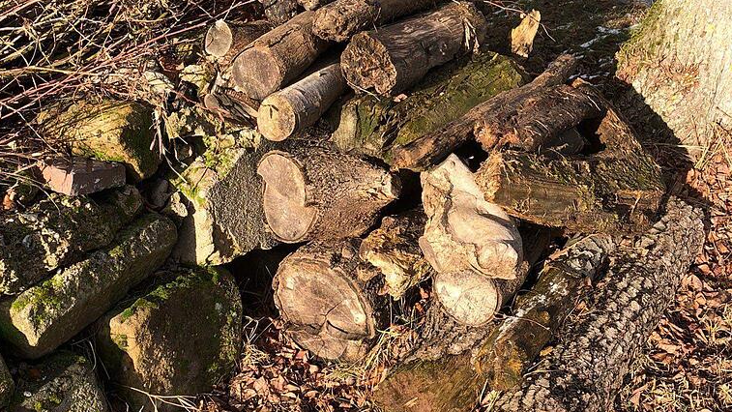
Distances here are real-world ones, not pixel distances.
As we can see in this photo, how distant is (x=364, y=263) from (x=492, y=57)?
69.6 inches

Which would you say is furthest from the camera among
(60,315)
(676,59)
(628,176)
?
(676,59)

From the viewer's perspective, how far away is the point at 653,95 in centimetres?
529

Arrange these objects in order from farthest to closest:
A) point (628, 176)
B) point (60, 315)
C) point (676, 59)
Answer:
1. point (676, 59)
2. point (628, 176)
3. point (60, 315)

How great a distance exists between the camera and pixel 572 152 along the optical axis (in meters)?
4.37

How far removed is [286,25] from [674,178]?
326 cm

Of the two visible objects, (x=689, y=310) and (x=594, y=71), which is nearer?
(x=689, y=310)

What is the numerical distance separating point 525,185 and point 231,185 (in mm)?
1848

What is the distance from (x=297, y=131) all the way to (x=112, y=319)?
1.52 m

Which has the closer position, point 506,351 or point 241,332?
point 506,351

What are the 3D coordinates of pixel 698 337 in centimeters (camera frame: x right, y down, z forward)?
(216, 85, 413)

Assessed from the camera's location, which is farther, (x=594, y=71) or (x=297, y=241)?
(x=594, y=71)

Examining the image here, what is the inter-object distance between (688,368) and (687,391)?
183mm

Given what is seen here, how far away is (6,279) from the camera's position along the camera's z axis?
3.18 m

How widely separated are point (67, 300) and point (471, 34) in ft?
10.2

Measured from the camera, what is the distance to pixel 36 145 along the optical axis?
3620 mm

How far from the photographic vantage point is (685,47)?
203 inches

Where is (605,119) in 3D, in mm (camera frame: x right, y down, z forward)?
(1695, -612, 4506)

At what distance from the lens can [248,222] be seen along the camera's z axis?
167 inches

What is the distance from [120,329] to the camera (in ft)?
12.0

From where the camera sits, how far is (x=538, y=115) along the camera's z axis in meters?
3.99

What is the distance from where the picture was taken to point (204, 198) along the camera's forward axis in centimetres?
400

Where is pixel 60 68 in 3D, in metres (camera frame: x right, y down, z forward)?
(-1.89, -0.85, 3.93)
